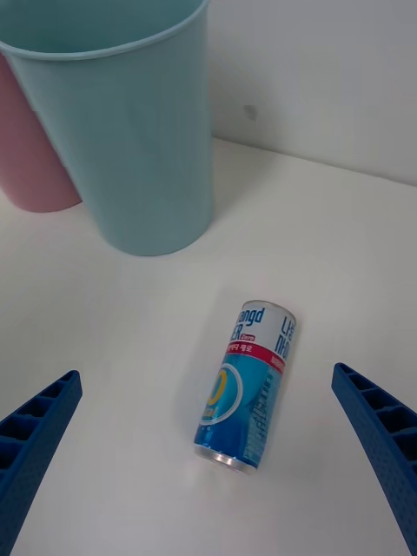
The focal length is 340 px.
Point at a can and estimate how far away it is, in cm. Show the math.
Location: (244, 386)
Edge pixels: (222, 464), (276, 304)
Apparent size = √((276 - 222)² + (464 - 304)²) = 169 px
True size ≈ 13.6 cm
Distance from the camera = focal length × true size / apparent size = 340 × 13.6 / 169 = 27.4 cm
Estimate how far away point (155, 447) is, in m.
0.294
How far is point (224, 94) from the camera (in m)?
0.453
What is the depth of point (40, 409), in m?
0.115
